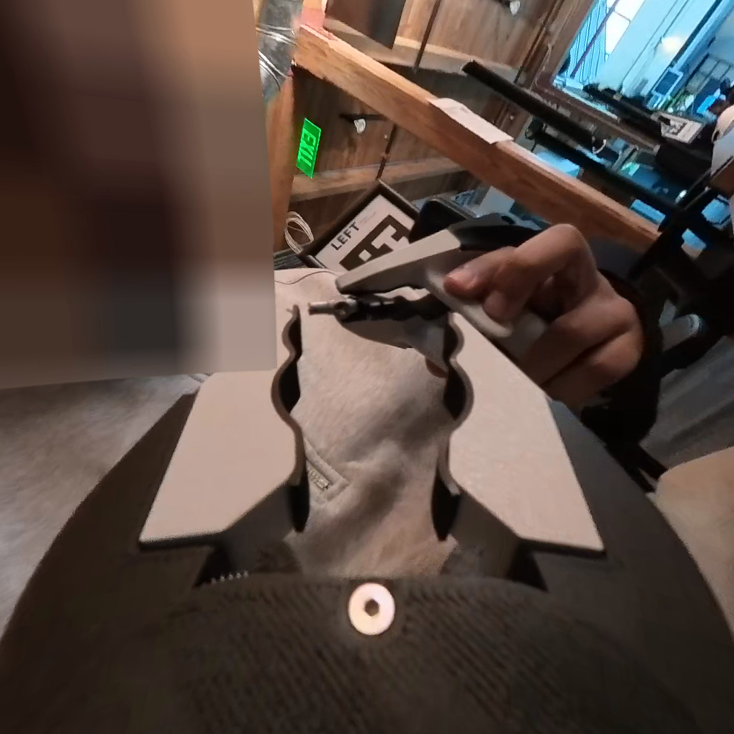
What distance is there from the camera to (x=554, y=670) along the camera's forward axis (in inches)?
1.83

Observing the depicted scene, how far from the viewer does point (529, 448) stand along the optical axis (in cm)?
7.8

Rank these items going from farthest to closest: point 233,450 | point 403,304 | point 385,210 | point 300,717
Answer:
point 385,210
point 403,304
point 233,450
point 300,717

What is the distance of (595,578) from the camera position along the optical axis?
0.191ft

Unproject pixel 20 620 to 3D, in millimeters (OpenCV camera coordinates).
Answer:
(-47, 34, 55)

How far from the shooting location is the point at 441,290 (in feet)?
0.531

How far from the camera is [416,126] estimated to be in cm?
193.1

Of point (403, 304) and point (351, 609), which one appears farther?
point (403, 304)

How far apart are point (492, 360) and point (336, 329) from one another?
0.204 metres

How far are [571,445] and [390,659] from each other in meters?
0.054

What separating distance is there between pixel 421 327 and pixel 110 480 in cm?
13.5

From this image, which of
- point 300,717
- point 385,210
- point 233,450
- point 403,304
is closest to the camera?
point 300,717

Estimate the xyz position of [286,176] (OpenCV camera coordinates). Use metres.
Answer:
(-0.612, -1.460, 2.819)

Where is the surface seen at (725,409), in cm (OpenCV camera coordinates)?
(121.5, 13.8, 127.5)

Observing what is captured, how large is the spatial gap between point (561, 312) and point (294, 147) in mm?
3026

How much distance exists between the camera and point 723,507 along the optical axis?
19.3 centimetres

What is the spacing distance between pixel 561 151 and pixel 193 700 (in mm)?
967

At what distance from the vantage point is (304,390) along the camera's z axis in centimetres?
25.0

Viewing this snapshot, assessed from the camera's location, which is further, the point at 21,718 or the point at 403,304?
the point at 403,304

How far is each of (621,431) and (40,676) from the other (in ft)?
0.802

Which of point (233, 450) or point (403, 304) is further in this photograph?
point (403, 304)

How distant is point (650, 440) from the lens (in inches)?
60.21

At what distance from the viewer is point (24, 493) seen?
0.609 feet
